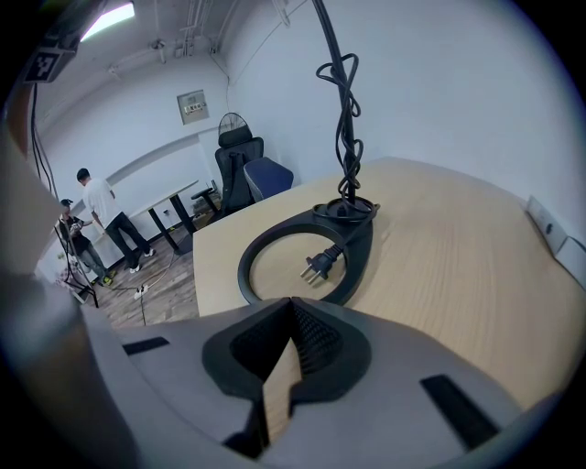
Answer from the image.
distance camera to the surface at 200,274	17.6 cm.
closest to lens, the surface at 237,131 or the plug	The plug.
